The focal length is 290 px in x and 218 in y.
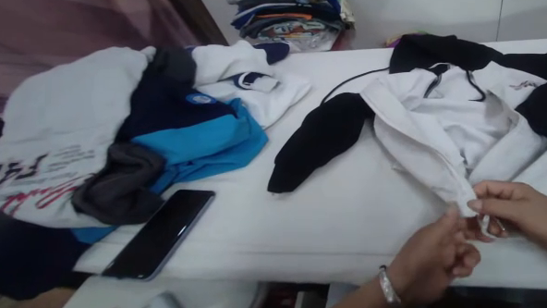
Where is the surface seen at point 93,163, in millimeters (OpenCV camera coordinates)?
(-281, 6, 658)

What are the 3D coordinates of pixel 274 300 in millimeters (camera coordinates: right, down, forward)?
(20, 375, 724)

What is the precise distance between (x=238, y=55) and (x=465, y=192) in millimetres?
690

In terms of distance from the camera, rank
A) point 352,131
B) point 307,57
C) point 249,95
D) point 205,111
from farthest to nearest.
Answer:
1. point 307,57
2. point 249,95
3. point 205,111
4. point 352,131

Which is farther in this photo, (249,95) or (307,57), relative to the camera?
(307,57)

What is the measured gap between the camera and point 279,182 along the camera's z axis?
54.3 cm

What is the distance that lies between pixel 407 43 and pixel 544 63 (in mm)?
415

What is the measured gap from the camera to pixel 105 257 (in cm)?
60.5

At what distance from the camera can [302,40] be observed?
1.168 m

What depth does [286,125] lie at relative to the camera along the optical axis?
0.694 meters

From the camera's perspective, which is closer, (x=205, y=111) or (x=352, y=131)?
(x=352, y=131)

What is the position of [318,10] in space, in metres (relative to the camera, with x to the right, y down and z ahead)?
(0.140, -0.766, 1.085)

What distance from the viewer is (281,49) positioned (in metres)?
0.983

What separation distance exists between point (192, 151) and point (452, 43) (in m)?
0.758

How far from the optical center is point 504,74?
52.2 cm

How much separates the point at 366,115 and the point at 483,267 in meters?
0.374

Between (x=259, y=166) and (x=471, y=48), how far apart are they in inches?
27.37

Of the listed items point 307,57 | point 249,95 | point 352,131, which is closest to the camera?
point 352,131

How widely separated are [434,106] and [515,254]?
36.8 cm

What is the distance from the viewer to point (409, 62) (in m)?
0.706

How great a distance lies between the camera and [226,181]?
629mm

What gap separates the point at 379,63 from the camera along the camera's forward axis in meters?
0.790
